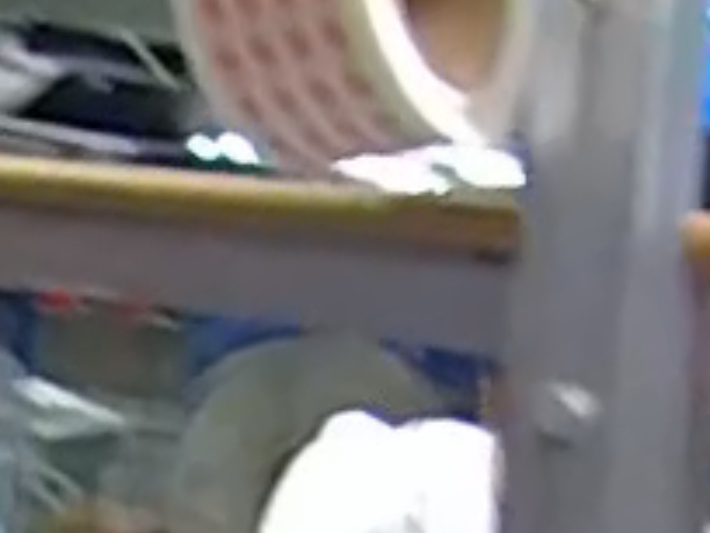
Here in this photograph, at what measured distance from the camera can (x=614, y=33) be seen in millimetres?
609

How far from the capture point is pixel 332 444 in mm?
1502

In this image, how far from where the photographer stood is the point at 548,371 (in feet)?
2.046

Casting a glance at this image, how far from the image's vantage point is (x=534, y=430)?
617mm

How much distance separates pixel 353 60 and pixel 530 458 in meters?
0.135

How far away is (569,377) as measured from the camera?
618mm

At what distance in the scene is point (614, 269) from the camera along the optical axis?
0.607 m

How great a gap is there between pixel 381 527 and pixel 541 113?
0.883 metres

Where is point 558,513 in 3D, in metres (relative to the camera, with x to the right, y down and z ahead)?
(0.061, 0.074, 0.613)

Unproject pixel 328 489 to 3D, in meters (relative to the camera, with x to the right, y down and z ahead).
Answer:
(-0.020, 0.166, 1.501)

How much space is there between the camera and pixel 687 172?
0.621m

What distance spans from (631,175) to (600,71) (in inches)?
1.33

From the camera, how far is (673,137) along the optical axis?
24.35 inches

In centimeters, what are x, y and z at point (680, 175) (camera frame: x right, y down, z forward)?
(9.9, -2.8, 62.0)

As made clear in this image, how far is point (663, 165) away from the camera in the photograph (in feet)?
2.015

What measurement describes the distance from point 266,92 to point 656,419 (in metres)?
0.155
